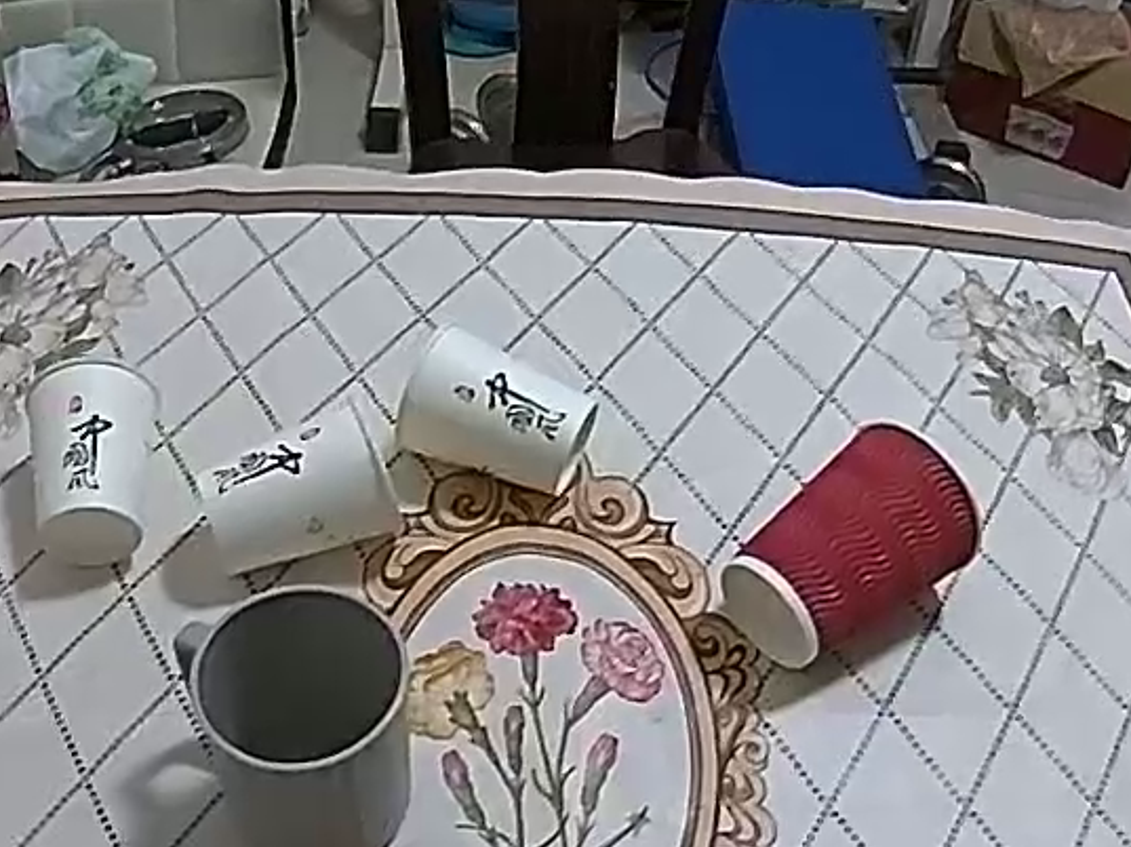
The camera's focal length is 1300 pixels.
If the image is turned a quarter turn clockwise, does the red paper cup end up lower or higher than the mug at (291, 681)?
Lower
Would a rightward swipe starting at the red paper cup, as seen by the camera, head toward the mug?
No
